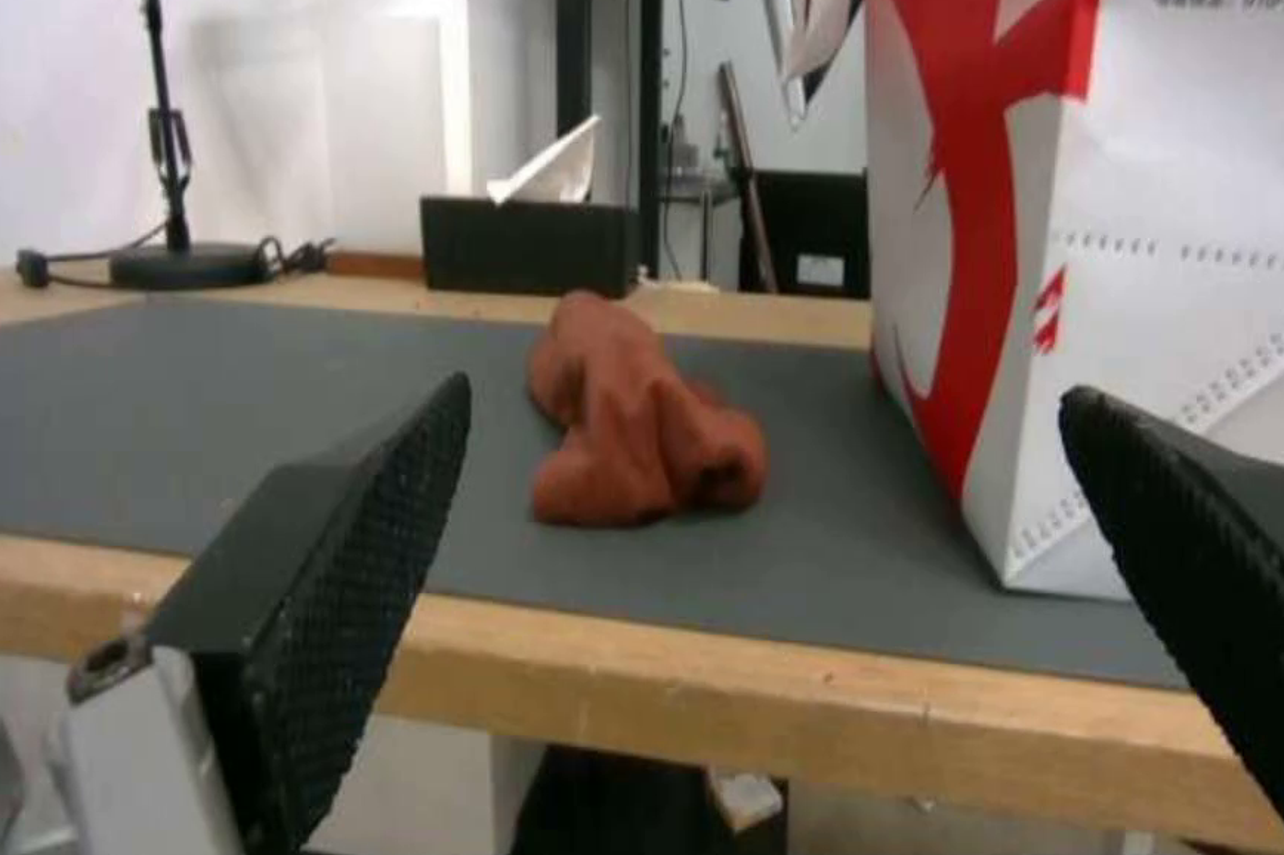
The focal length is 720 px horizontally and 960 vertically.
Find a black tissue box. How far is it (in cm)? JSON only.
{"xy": [515, 247], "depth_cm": 80.2}
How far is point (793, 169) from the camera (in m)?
2.889
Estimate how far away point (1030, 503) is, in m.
0.265
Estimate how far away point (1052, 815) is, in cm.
21.0
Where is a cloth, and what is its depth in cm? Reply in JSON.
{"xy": [653, 447], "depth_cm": 31.7}
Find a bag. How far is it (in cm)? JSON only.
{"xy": [1141, 37], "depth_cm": 24.2}
